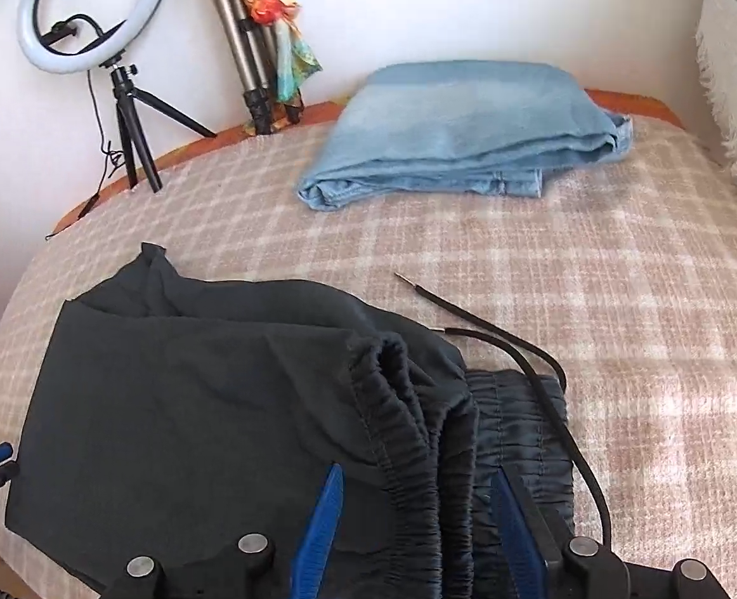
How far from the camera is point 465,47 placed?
1.379ft

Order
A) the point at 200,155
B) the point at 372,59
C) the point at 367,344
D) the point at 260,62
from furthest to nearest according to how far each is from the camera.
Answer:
the point at 200,155
the point at 372,59
the point at 260,62
the point at 367,344

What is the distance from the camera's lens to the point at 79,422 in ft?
0.833

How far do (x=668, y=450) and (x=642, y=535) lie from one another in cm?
5.0

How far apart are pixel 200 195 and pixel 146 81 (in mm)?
275

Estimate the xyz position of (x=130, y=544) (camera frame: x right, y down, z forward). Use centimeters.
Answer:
(-16.1, 14.6, 18.1)

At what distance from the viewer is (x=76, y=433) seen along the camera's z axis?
0.248 metres

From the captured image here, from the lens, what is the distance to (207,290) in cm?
27.6

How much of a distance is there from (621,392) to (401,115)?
1.014ft

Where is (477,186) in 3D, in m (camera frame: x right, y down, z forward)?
(0.086, -0.094, 0.300)

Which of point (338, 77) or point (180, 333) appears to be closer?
point (180, 333)

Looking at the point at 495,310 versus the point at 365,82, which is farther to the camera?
the point at 365,82

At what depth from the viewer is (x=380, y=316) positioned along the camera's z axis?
21.1 centimetres

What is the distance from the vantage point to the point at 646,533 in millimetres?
133

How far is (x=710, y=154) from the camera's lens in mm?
291

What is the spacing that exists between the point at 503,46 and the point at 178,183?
1.499ft

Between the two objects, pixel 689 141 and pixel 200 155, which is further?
pixel 200 155

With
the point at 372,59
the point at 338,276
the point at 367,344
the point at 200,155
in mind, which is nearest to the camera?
the point at 367,344

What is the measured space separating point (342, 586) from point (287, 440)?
0.083 meters

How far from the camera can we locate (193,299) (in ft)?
0.909

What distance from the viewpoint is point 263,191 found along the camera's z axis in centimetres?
39.0

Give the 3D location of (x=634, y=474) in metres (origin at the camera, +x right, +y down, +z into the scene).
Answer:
(0.138, 0.087, 0.154)

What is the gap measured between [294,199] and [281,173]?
62 millimetres
